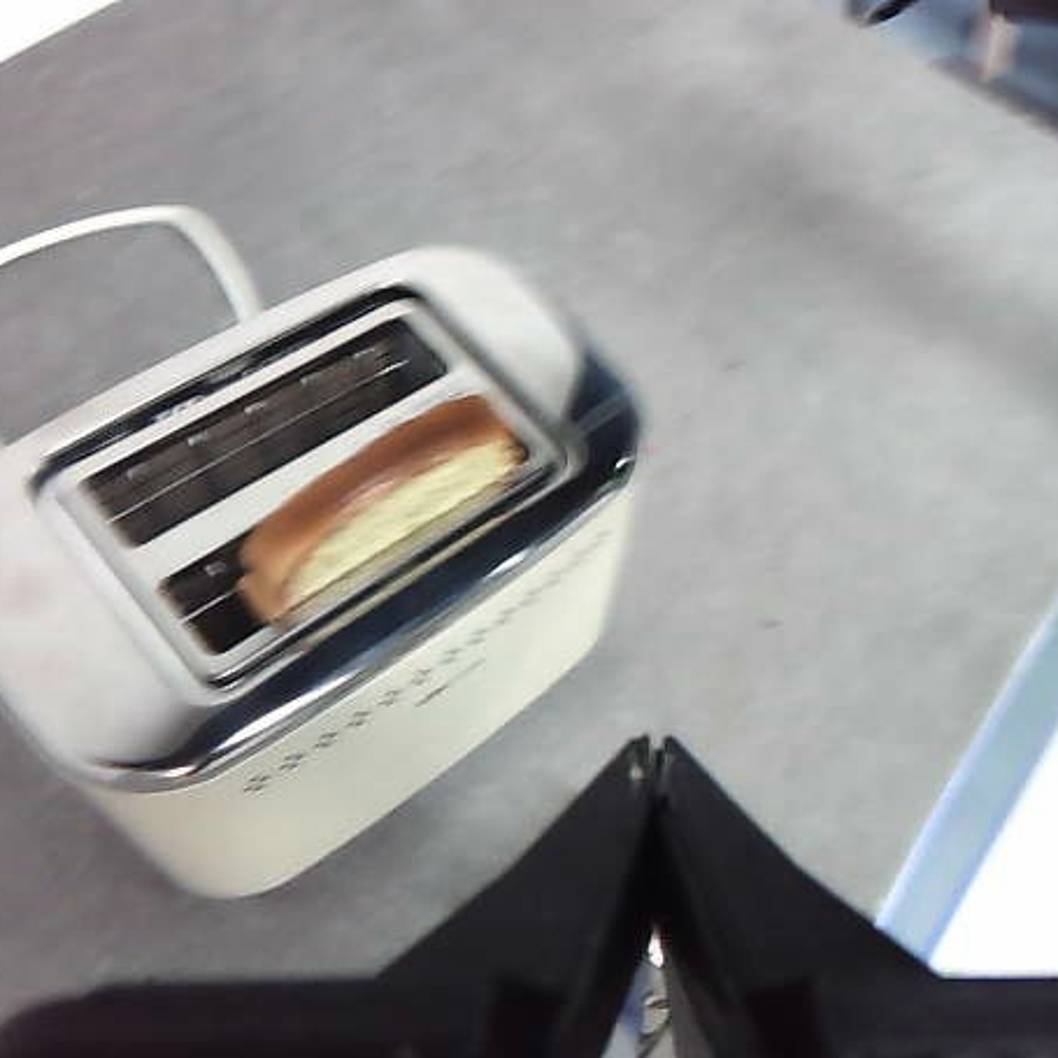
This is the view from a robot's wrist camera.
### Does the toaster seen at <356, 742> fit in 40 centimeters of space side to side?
yes

